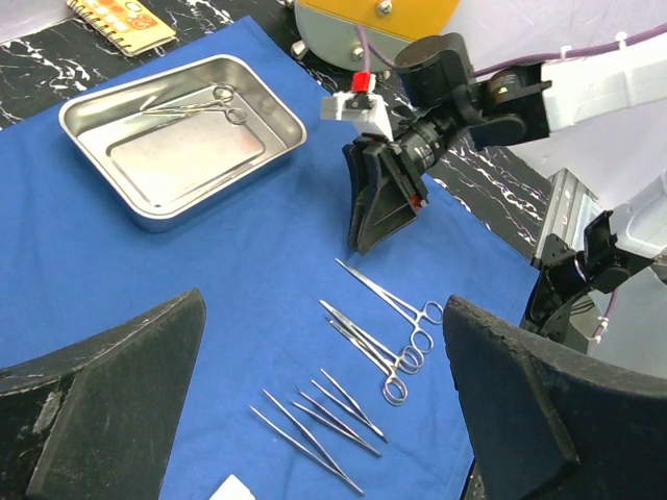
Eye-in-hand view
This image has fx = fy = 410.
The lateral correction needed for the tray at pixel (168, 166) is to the left.
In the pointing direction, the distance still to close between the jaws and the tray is 28.9 cm.
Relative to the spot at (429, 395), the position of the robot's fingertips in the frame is higher.
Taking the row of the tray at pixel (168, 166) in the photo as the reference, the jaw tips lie below it.
